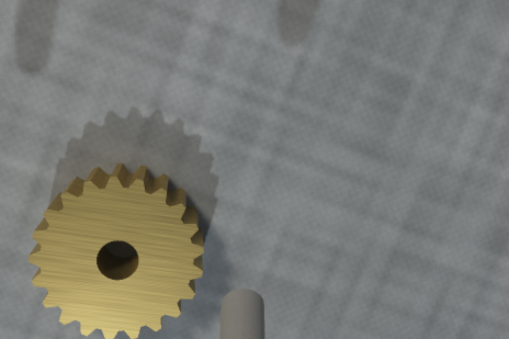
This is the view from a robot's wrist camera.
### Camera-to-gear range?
It's 6.2 in away.

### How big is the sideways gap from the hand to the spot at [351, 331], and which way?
Probably 2.5 in right.

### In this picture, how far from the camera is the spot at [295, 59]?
Around 6.7 in.

